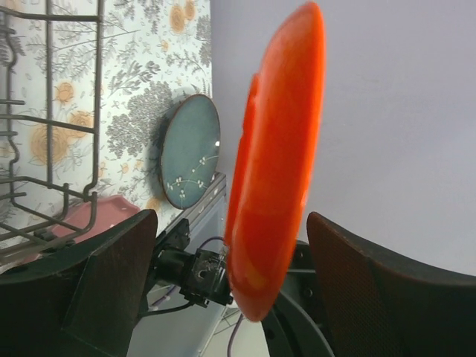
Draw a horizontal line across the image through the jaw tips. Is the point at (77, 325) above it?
no
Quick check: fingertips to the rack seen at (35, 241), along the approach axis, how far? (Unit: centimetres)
1.9
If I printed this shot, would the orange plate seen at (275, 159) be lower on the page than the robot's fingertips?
no
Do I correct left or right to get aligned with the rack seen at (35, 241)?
left
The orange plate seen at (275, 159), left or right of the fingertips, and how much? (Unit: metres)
right by 0.016
